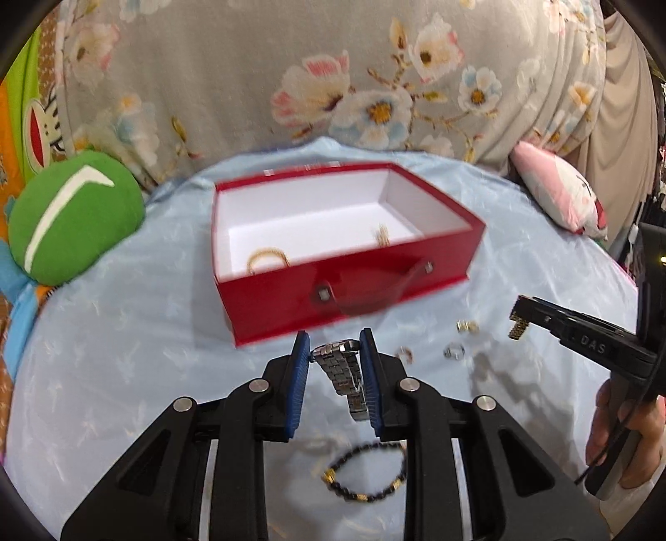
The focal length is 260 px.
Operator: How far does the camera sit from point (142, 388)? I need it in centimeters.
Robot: 19.2 cm
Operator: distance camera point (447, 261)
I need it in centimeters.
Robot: 29.9 cm
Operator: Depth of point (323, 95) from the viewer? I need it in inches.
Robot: 18.7 in
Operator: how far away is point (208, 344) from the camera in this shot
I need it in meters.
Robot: 0.246 m
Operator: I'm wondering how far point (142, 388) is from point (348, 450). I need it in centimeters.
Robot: 21.4 cm
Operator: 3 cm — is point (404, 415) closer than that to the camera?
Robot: no
